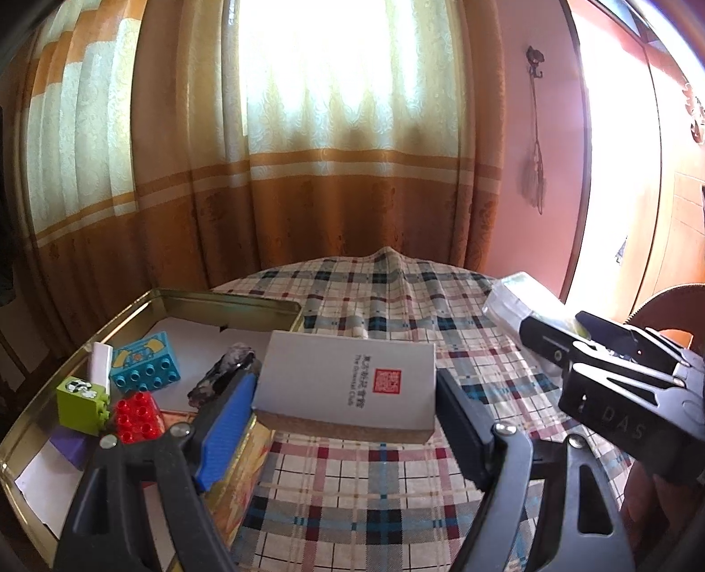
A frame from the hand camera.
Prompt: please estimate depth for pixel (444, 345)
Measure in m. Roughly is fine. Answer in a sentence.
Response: It's 0.27 m away.

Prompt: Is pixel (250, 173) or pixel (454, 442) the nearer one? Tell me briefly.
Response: pixel (454, 442)

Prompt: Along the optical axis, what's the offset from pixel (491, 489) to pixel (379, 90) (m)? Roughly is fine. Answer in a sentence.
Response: It's 0.47 m deeper.

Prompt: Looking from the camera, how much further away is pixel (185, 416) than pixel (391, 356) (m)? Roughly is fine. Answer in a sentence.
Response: Depth difference is 0.04 m.

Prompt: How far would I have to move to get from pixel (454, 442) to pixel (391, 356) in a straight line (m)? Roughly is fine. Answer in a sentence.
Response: I'd say 0.04 m.

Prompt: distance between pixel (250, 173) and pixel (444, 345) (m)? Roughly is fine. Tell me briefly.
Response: Just about 0.58 m.

